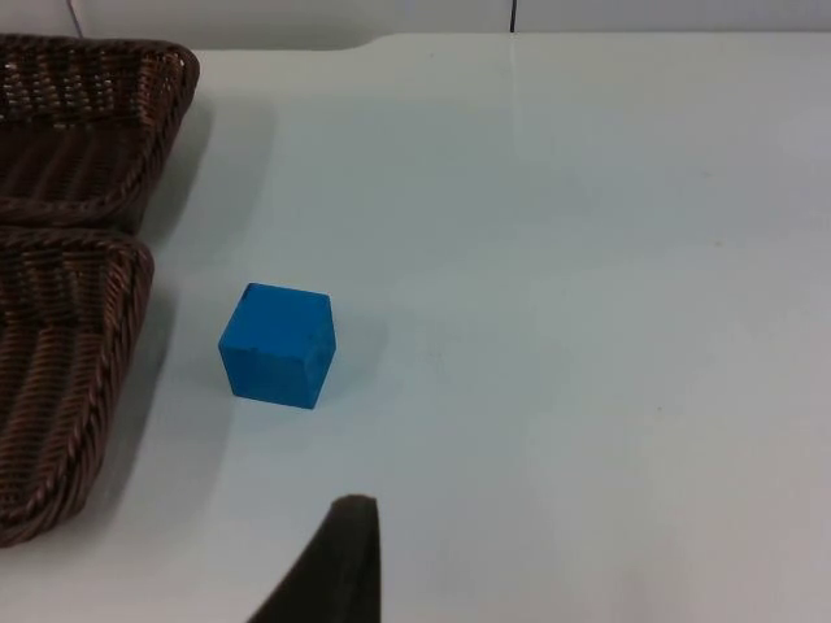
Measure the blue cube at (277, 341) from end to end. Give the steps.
Physical size ≈ 6.7 cm
Edges: (268, 401), (286, 288)
Size in pixels = √((286 - 268)² + (401 - 288)²) = 114 px
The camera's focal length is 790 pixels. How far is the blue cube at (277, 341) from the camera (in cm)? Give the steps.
Depth = focal length × physical size / size in pixels = 790 × 6.7 / 114 = 46.4 cm
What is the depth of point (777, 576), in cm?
40.0
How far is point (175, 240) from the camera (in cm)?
56.0
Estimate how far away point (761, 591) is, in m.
0.395
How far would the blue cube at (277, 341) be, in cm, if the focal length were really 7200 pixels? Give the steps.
Depth = focal length × physical size / size in pixels = 7200 × 6.7 / 114 = 423.2 cm
